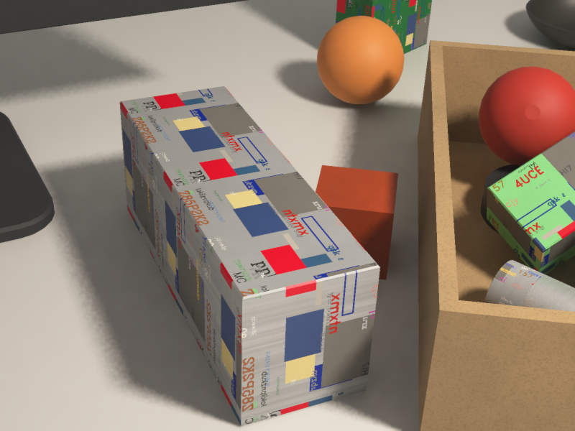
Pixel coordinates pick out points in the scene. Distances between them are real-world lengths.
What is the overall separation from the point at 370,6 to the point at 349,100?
0.306 feet

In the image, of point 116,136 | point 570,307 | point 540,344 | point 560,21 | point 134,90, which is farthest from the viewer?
point 560,21

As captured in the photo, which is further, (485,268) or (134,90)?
(134,90)

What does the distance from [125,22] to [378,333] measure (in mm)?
474

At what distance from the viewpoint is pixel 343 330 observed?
417mm

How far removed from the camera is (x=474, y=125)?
653mm

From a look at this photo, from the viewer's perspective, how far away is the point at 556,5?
2.862 ft

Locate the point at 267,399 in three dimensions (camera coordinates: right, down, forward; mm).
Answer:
(-9, 84, 420)

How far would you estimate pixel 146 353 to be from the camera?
463 millimetres

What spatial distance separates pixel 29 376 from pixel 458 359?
20.7 cm

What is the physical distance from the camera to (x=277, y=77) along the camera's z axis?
751 mm

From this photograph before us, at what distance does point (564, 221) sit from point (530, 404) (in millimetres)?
129

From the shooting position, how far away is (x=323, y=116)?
0.694 m

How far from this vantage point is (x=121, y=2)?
0.583 metres

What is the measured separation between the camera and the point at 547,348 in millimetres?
384

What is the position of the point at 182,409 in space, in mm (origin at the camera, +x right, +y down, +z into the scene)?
(-49, 91, 431)

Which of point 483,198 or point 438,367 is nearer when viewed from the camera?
point 438,367

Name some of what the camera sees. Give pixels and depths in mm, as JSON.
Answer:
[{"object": "box", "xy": [249, 254], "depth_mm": 408}]
